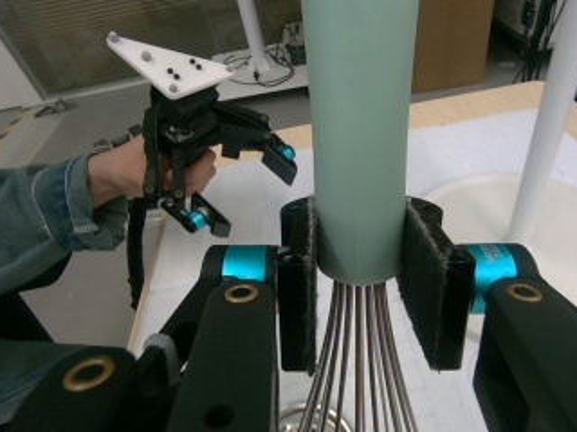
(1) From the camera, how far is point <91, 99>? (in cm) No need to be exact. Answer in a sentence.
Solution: Point <91, 99> sits 251 centimeters from the camera.
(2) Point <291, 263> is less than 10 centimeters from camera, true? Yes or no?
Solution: Yes.
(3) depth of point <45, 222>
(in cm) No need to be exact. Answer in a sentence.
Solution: The range from the camera to point <45, 222> is 41 centimeters.
